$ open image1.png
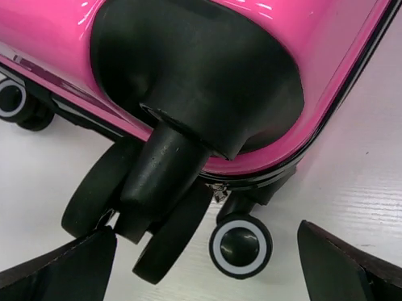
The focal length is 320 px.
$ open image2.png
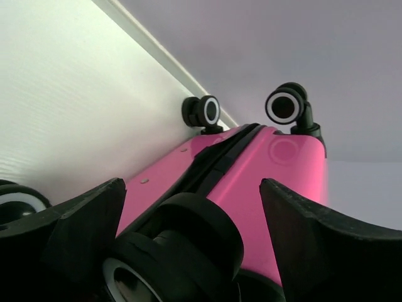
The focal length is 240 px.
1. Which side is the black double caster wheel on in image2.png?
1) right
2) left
1) right
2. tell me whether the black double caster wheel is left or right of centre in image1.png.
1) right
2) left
2) left
